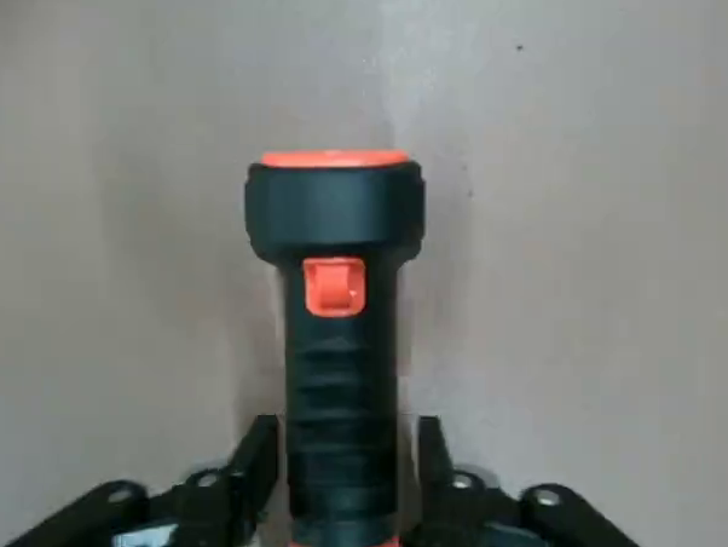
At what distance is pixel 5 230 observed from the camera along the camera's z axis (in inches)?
7.21

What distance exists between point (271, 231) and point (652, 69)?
0.512ft

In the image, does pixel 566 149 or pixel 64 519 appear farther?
pixel 566 149

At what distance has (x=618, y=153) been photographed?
17.5 cm

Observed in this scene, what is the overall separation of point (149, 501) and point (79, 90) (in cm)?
15.0

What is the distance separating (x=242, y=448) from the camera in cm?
12.6

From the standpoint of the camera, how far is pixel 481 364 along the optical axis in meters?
0.185

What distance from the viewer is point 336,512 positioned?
0.120 m

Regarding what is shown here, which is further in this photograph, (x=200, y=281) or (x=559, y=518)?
(x=200, y=281)

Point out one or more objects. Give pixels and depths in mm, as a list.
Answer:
- scanner [339,389]: 119 mm
- plain tabletop [590,231]: 178 mm

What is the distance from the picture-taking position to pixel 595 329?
0.182 m

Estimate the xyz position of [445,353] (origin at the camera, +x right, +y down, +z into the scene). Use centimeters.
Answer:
(3.2, 3.2, 18.5)

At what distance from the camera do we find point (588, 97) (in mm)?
173

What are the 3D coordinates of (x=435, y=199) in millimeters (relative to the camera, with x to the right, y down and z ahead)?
(27, -28, 178)

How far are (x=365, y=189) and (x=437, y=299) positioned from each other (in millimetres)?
83

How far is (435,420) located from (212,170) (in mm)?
121

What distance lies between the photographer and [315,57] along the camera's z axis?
174 mm

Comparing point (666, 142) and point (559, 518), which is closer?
point (559, 518)
